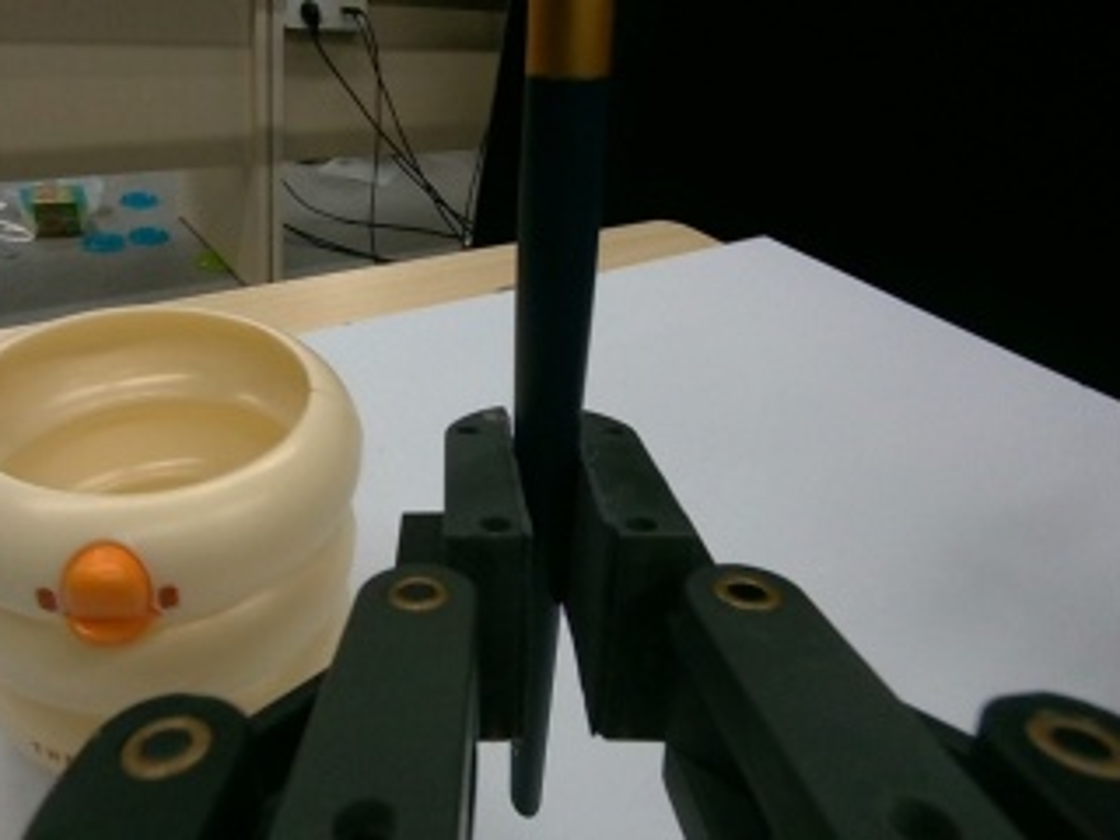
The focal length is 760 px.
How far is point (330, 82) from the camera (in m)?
1.57
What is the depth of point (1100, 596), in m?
0.32
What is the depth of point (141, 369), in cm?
21.7
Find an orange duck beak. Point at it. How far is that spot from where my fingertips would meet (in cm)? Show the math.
Where the fingertips would meet: pixel (536, 471), depth ≈ 11.4 cm
Orange duck beak: pixel (110, 586), depth ≈ 14.6 cm
Ahead = object depth - fingertip depth = 14.6 - 11.4 = 3.2 cm
Right of the fingertips ≈ -7.9 cm
Down from the fingertips ≈ 2.4 cm
Distance = √(ahead² + right² + down²) = √(3.2² + (-7.9)² + 2.4²) = 8.9 cm
